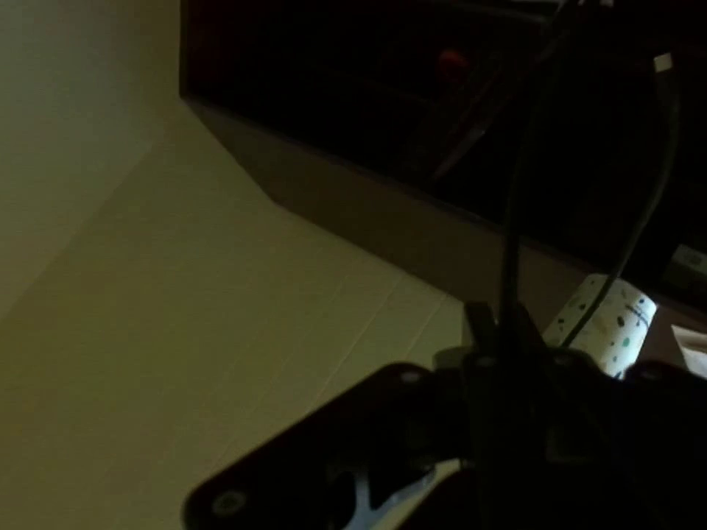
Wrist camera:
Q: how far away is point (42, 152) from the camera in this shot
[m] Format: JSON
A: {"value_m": 1.094}
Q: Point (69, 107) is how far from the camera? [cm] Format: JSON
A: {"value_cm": 109.4}
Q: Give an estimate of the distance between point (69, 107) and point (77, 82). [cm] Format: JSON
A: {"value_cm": 5.0}
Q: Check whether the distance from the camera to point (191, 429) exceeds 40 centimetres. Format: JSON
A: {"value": true}
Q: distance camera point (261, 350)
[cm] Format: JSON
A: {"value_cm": 90.8}
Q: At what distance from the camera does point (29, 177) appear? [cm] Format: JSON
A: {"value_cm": 109.6}
